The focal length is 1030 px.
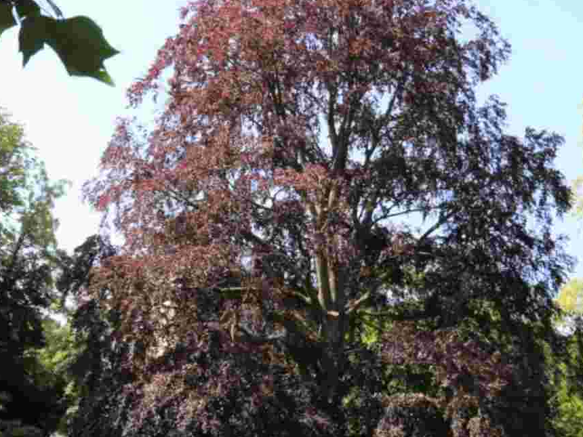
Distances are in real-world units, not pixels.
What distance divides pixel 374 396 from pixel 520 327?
3.02m

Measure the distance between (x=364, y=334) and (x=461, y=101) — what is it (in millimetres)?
5255

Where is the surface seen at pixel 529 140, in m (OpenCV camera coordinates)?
(4.49, -1.47, 19.37)

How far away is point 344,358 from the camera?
18003mm

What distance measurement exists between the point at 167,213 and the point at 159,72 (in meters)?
2.92

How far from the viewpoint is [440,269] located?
17850mm

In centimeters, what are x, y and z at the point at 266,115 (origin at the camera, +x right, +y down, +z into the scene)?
(-45, -184, 1845)

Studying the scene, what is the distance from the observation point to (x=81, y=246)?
66.5 feet

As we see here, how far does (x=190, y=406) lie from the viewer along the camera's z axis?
16.0 m

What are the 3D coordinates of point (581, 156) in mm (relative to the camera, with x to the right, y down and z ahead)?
(7789, -1660, 27528)

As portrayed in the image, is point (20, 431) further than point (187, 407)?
Yes

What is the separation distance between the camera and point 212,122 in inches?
744

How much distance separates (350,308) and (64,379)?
7230mm

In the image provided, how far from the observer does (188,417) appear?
15.8 m

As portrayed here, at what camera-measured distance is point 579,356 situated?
62.5 feet

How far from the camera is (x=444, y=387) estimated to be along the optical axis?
16.5 m

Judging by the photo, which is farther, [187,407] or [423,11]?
[423,11]

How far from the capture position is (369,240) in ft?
61.7

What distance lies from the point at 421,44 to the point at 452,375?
242 inches

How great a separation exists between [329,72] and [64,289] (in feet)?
22.7
